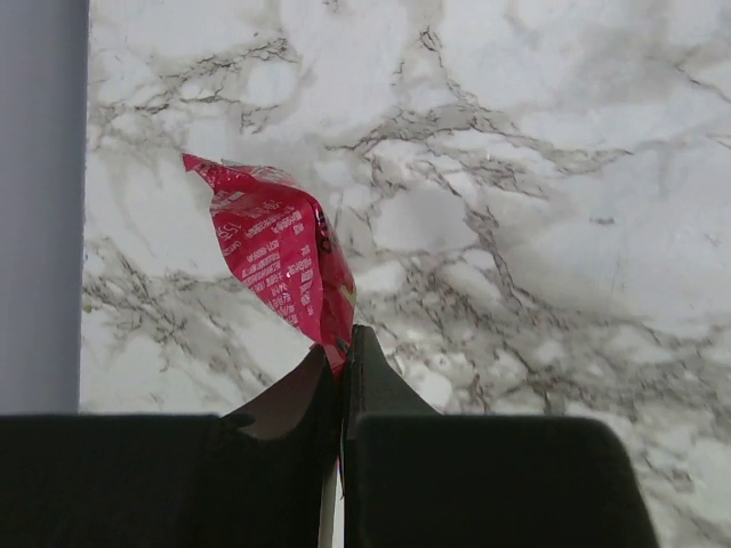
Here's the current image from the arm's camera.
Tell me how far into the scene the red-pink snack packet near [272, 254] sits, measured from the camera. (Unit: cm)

Its depth is about 12.9 centimetres.

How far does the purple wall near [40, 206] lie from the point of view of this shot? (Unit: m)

0.342 metres from the camera.

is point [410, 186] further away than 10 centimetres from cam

yes

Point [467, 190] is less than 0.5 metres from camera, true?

yes

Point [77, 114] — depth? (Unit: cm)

34.2 centimetres, roughly.

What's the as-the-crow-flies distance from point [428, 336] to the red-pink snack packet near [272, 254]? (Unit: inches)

approx 5.9 inches

